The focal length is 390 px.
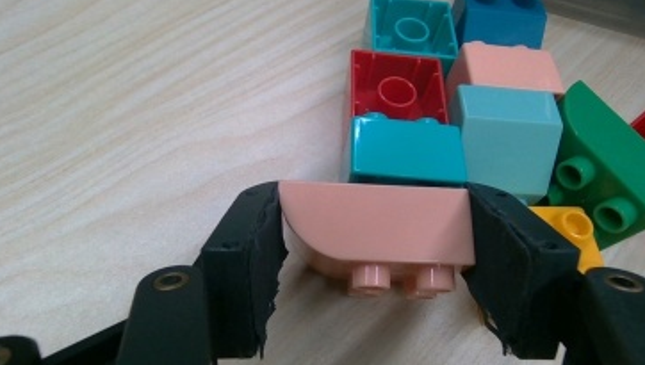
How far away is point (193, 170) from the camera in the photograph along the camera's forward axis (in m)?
0.135

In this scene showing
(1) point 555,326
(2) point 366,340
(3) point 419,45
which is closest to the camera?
(1) point 555,326

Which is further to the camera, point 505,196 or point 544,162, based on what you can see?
point 544,162

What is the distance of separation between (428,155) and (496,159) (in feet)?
0.115

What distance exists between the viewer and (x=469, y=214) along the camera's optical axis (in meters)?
0.086

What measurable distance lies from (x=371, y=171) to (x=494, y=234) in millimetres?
30

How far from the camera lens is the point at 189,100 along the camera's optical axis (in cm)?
15.0

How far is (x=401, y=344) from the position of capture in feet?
0.365

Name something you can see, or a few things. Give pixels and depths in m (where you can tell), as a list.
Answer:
- teal brick (405,148): 0.094 m
- pink curved brick (376,225): 0.084 m
- orange brick (572,228)

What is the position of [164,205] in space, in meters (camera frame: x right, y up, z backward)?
(-0.051, -0.008, -0.129)

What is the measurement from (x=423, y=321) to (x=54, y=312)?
10.6 centimetres

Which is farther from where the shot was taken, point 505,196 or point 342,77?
point 342,77

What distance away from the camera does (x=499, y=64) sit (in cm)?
12.6

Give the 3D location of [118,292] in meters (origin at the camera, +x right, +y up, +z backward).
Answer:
(-0.059, -0.032, -0.114)

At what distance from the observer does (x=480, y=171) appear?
0.382ft

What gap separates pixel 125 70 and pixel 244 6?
0.195ft

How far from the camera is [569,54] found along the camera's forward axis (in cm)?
17.8

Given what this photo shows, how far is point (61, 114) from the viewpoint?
5.64 inches
